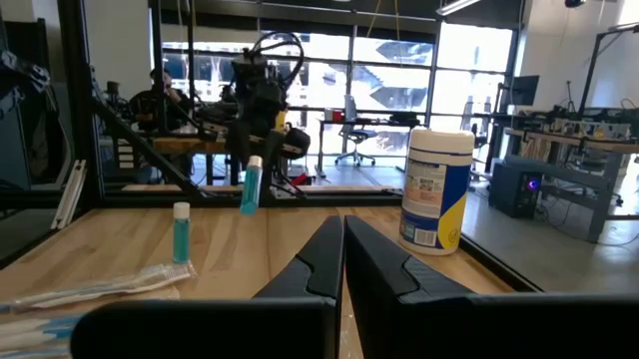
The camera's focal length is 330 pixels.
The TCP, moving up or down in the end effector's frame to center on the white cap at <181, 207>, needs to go 0.155m down.
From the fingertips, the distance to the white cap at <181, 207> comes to 0.425m.
